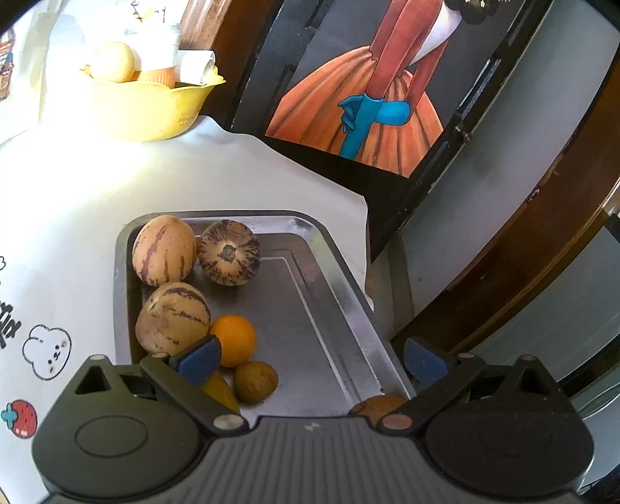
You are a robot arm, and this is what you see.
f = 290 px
Operator: What is the distance between the small brown fruit at <255, 382> and the yellow bowl at <147, 105>, measured point to point?
A: 13 cm
B: 48 cm
C: 20 cm
D: 31 cm
Robot: D
Operator: Find the distance between the spot at pixel <305, 382> and the steel tray at <329, 279>.
A: 16 cm
B: 11 cm
Robot: B
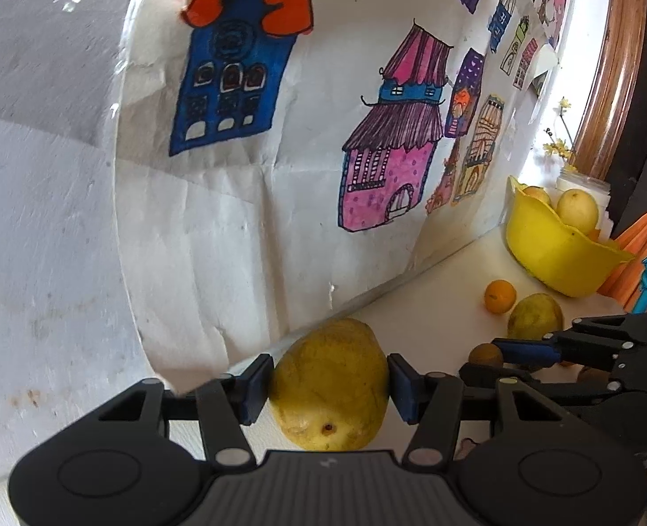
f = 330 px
Operator: What is the distance between the large yellow pear at <331, 387> and the spot at pixel <128, 310>, measured point to point?
A: 4 cm
B: 8 cm
Robot: B
Operator: Find the distance between the spot at pixel <271, 38> and the spot at pixel <215, 240>.
A: 7 cm
B: 5 cm
C: 3 cm
D: 10 cm
Robot: A
